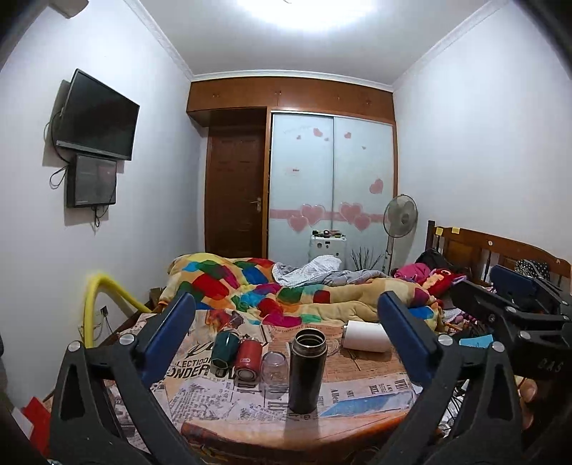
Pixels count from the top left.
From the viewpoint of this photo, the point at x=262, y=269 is 1.3 meters away.
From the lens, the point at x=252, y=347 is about 0.5 meters away.
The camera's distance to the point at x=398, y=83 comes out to 2.0 meters.
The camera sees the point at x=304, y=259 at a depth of 2.5 meters.
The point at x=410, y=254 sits 2.1 meters from the camera.
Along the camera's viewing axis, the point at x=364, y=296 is 0.9 meters out.
